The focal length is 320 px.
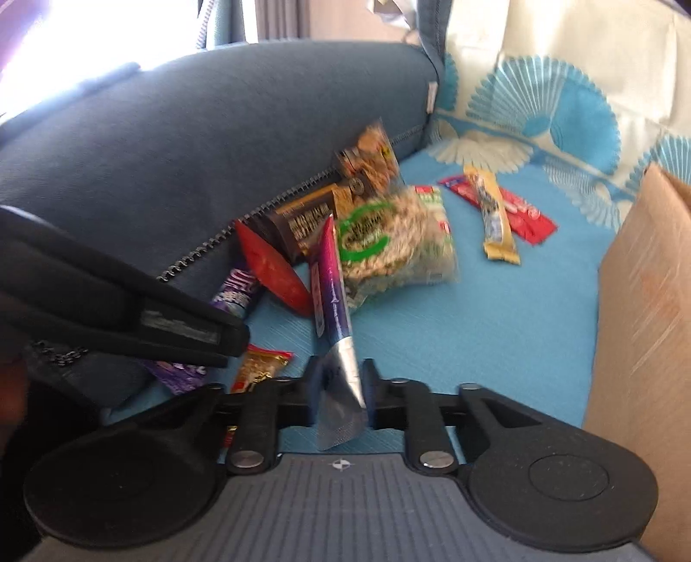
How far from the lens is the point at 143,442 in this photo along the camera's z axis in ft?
0.18

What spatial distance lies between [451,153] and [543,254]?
243 mm

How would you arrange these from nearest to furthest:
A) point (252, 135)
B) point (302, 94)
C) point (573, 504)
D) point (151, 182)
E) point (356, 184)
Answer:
1. point (573, 504)
2. point (151, 182)
3. point (252, 135)
4. point (302, 94)
5. point (356, 184)

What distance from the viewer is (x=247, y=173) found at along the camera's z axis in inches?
8.47

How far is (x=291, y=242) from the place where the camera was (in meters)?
0.25

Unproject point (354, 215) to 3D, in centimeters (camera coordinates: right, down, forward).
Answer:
(0.9, -5.5, 23.0)

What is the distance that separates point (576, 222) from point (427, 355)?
29.2 centimetres

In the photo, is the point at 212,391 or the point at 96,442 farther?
the point at 212,391

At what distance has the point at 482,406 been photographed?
0.08 m

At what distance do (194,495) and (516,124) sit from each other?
1.839 feet

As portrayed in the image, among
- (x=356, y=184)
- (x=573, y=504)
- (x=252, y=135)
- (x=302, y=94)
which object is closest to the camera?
(x=573, y=504)

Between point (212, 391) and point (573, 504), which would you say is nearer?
point (573, 504)

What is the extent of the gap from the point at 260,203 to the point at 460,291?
170mm

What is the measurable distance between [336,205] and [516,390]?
0.20 metres

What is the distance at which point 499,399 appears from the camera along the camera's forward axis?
0.263ft

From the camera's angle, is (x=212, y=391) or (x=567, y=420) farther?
(x=567, y=420)

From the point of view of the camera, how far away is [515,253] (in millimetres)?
260

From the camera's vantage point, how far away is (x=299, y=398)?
92mm

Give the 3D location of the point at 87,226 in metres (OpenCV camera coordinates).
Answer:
(-0.137, -0.034, 0.129)

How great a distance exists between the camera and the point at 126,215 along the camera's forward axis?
5.85 inches

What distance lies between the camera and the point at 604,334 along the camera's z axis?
0.18 metres

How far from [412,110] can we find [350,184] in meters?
0.23

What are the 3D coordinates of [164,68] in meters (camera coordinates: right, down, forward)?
(-0.129, -0.161, 0.164)
